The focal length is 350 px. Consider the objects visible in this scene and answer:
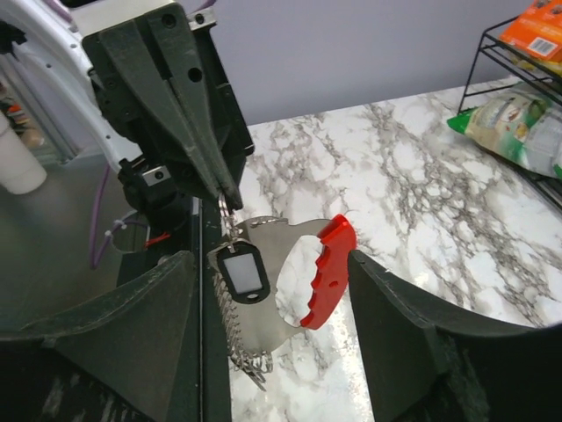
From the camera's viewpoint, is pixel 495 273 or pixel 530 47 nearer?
pixel 495 273

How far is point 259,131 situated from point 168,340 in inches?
26.49

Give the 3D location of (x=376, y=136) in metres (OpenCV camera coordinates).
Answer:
(0.186, -0.152, 0.690)

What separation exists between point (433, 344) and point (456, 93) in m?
0.84

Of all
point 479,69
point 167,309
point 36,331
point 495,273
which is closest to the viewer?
point 36,331

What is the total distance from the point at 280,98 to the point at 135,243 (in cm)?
43.4

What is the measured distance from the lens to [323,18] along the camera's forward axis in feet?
2.17

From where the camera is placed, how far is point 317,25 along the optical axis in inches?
26.33

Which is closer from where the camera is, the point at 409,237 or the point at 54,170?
the point at 409,237

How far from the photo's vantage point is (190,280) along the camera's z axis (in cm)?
14.0

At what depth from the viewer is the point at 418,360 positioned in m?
0.07

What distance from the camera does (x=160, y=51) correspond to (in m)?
0.19

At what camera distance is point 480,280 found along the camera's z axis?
45.9cm

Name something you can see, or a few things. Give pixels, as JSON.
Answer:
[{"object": "keyring", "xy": [243, 272]}]

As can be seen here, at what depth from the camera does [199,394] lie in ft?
1.33

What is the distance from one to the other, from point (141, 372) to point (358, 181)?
1.820 feet

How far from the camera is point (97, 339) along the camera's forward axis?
0.232 ft

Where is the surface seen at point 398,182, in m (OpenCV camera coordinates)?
(0.199, -0.053, 0.598)
